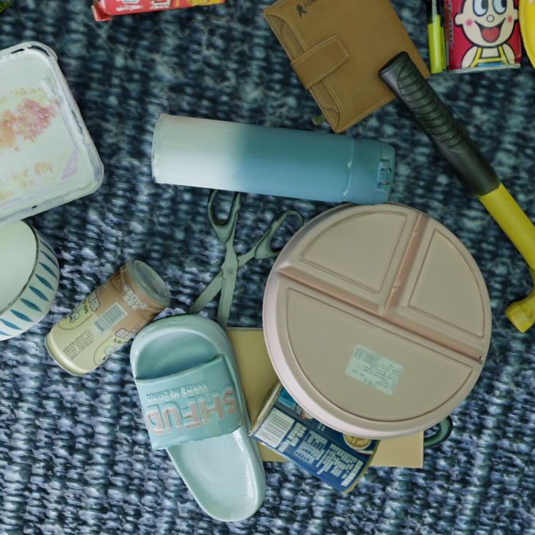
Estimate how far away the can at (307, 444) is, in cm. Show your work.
Edge pixels: (262, 408), (366, 470)
Physical span parallel to the image plane ~ 11.7 cm
Span in pixels = sqrt((366 - 262)**2 + (470 - 408)**2) = 121 px
Focal length ~ 680 px
Depth = focal length * physical span / span in pixels = 680 * 11.7 / 121 = 65.8 cm
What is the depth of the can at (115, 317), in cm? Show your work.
Edge pixels: (57, 364), (158, 275)
Physical span parallel to the image plane ~ 13.0 cm
Span in pixels = sqrt((158 - 57)**2 + (364 - 275)**2) = 135 px
Depth = focal length * physical span / span in pixels = 680 * 13.0 / 135 = 65.5 cm
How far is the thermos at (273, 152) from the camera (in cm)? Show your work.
Edge pixels: (152, 148), (394, 174)
Physical span parallel to the image plane ~ 22.4 cm
Span in pixels = sqrt((394 - 152)**2 + (174 - 148)**2) = 243 px
Depth = focal length * physical span / span in pixels = 680 * 22.4 / 243 = 62.7 cm
